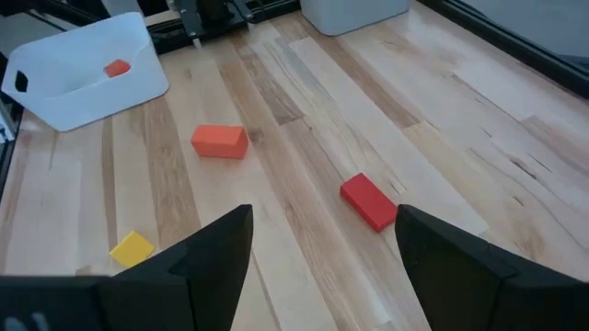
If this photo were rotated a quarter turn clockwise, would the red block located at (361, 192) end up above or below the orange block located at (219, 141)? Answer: below
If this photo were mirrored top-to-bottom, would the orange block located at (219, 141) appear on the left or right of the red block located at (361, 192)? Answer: left
